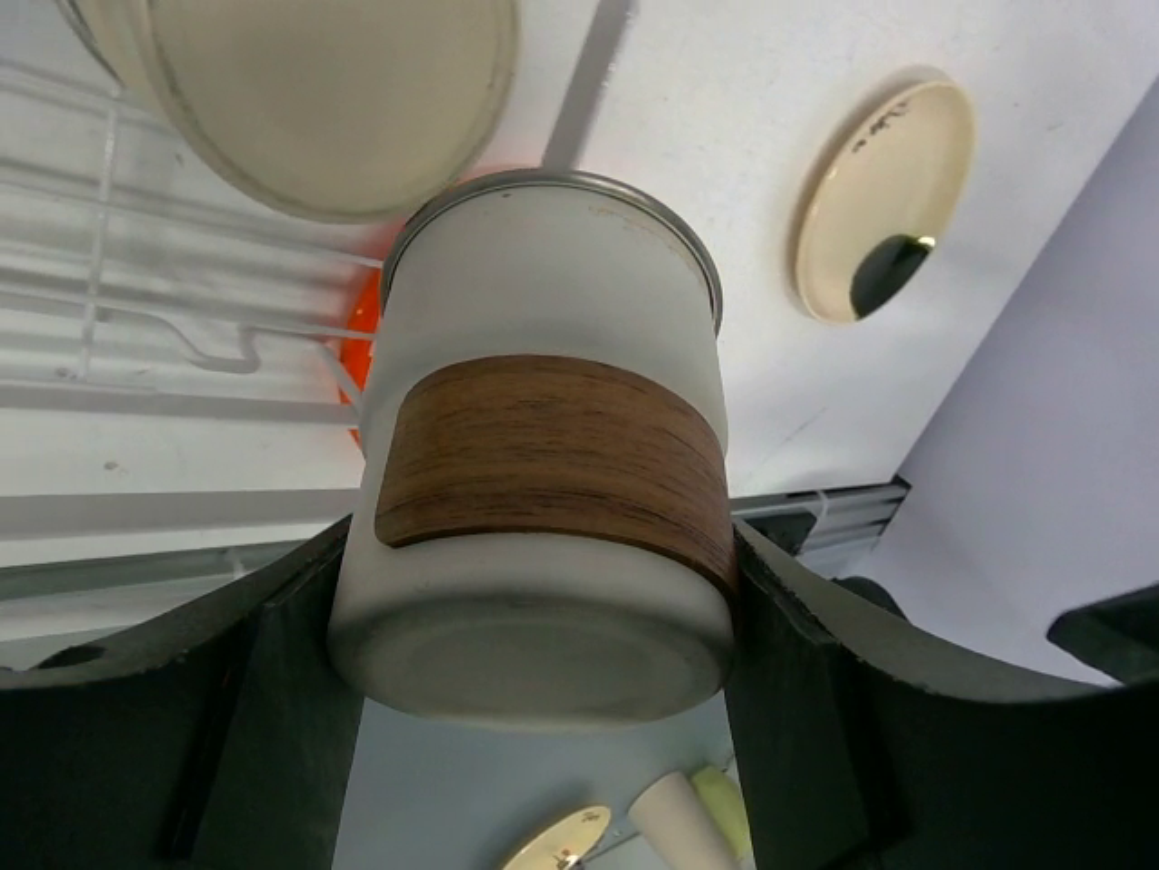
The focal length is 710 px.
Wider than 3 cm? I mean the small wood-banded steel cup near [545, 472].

yes

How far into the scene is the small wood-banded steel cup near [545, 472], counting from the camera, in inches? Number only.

3.8

